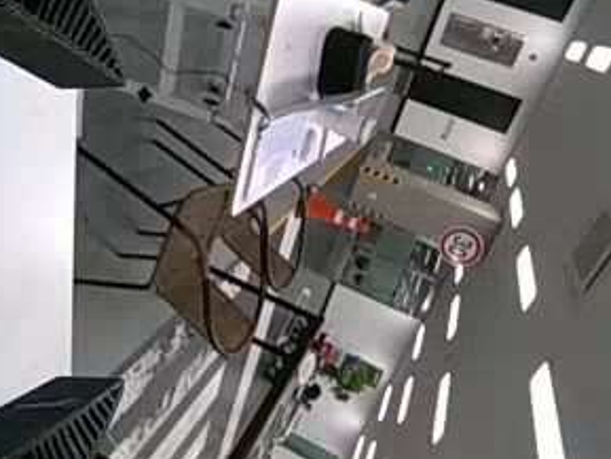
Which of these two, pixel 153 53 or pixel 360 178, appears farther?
pixel 360 178

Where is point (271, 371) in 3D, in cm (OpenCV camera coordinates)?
(-57.8, 241.7, 776.5)

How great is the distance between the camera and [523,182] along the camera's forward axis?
24.616 ft

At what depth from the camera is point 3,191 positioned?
43.0cm

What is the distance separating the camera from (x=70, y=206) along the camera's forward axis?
0.527 metres

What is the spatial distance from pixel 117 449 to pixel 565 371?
11.183 feet

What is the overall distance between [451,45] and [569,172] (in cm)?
440.0

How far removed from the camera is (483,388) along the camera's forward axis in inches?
208.50

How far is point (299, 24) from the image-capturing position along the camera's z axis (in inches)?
43.54

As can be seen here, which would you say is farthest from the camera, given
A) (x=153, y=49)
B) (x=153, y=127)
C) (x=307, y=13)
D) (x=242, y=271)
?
(x=242, y=271)

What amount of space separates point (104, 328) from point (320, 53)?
169.1 centimetres

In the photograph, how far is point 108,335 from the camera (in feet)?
7.549

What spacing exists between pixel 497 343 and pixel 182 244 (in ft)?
15.870

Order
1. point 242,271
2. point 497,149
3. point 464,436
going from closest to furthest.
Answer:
point 242,271, point 464,436, point 497,149

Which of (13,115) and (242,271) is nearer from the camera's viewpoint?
(13,115)

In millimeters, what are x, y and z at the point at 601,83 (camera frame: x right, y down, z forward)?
(3699, -1828, 5721)

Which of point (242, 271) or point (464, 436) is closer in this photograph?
point (242, 271)

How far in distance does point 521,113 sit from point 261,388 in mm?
7065

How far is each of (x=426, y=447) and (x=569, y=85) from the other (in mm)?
5867

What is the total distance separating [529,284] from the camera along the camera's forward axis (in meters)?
5.208

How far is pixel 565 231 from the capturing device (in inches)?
191.15

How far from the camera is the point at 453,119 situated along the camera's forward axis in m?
9.398

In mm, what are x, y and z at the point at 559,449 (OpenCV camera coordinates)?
(1782, 1548, 3191)
